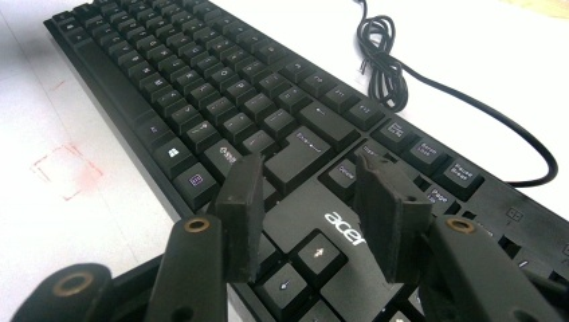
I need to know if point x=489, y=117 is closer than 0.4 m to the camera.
yes
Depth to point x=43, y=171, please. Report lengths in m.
0.177 m from the camera.
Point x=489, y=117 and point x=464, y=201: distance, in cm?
Close to 9.3 cm.
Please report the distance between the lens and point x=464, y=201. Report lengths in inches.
Its depth is about 5.3 in.
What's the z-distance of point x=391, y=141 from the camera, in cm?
Estimated at 15.4 cm.
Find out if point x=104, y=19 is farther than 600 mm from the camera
no
